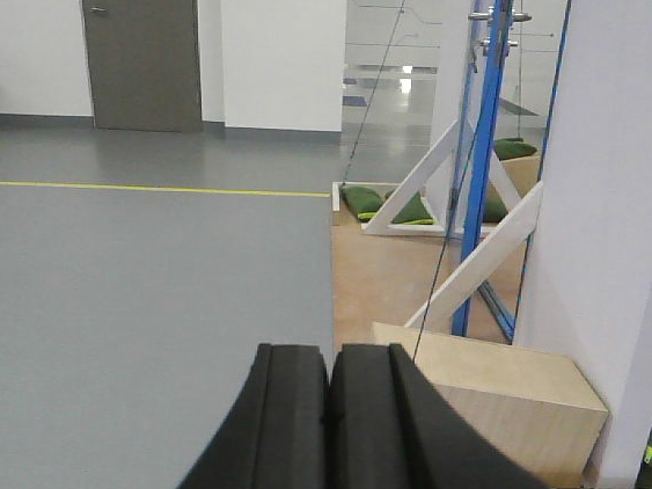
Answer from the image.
How far back from the lens is the wooden box located at 504,409? If something is missing from the image, reply "n/a".
3.8 feet
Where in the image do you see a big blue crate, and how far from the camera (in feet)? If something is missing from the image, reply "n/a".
n/a
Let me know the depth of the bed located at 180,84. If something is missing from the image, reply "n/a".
n/a
